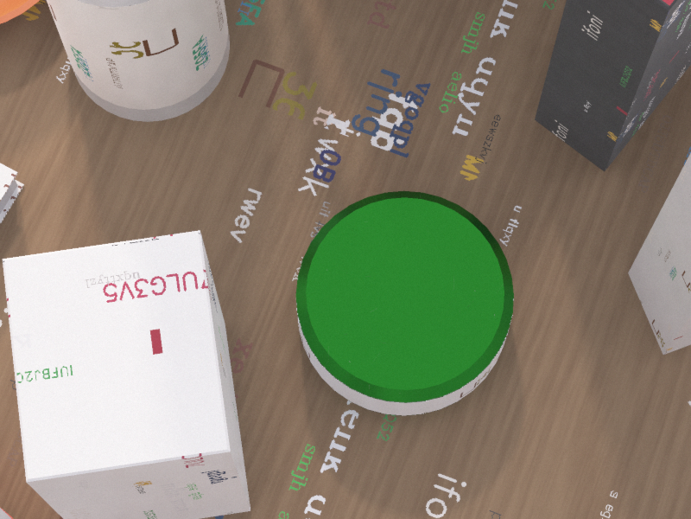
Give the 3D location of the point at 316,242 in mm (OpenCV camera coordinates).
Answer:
(-11, -7, 770)

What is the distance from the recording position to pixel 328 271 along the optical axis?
2.510 ft

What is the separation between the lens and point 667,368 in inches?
31.11

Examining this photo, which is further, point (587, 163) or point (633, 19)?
point (587, 163)

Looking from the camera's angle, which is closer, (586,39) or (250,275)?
(586,39)

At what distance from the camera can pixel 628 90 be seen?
72.4 centimetres

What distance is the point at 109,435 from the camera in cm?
64.5

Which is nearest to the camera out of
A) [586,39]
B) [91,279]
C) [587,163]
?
[91,279]

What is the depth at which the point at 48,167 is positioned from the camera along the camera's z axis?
0.814 meters

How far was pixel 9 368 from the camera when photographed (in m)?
0.791

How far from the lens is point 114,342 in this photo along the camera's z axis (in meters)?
0.653

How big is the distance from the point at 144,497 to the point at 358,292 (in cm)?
12.0

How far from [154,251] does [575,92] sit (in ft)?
0.633

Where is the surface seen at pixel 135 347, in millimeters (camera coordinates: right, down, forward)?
(-70, 29, 653)

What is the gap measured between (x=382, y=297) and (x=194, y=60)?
11.9cm

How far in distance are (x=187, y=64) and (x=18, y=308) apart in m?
0.157

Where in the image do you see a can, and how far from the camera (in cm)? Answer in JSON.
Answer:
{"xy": [404, 303], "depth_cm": 76.2}

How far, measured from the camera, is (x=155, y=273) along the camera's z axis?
660 mm
